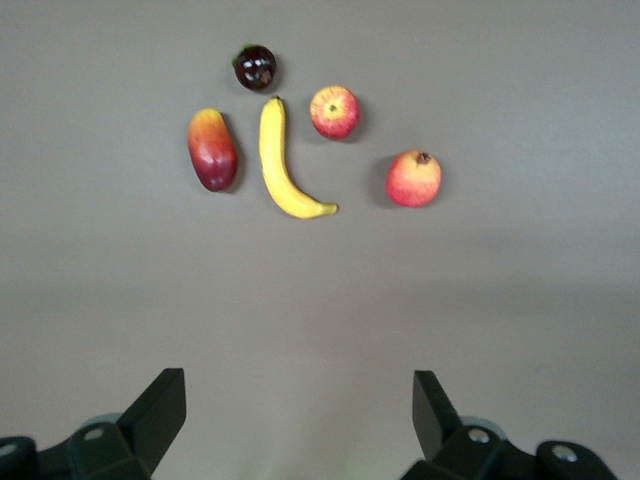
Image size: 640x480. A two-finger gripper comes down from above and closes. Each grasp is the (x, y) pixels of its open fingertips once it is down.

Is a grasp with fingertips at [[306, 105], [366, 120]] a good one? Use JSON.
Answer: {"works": true}

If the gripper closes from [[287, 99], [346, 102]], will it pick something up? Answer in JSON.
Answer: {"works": false, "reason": "finger_hits_object"}

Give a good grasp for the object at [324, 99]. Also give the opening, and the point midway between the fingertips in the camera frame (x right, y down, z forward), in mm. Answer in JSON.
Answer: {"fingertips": [[306, 126], [364, 104]], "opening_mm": 87, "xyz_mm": [18, -184, 553]}

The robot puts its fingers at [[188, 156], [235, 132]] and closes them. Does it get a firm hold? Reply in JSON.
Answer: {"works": true}

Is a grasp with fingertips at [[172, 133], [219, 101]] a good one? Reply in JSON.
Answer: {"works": false, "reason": "slips"}

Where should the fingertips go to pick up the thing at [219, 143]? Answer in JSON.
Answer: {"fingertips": [[189, 161], [240, 142]]}

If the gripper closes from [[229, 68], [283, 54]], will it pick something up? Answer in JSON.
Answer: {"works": true}

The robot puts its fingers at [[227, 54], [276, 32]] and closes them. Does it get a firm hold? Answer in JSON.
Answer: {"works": false, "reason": "slips"}

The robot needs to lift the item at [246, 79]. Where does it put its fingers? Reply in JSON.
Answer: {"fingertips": [[238, 90], [278, 49]]}

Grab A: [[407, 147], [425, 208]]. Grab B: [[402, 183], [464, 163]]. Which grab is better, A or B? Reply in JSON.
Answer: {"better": "A", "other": "finger_hits_object"}

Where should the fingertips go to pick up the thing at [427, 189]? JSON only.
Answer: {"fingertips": [[410, 147], [414, 211]]}

